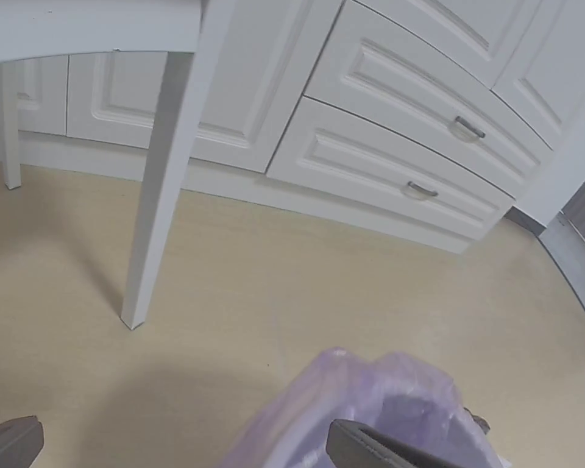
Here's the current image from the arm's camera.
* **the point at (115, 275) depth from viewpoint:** 42.0 centimeters
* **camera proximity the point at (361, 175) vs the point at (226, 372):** the point at (226, 372)
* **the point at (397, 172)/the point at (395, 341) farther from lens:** the point at (397, 172)
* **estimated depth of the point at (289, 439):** 14.6 centimeters
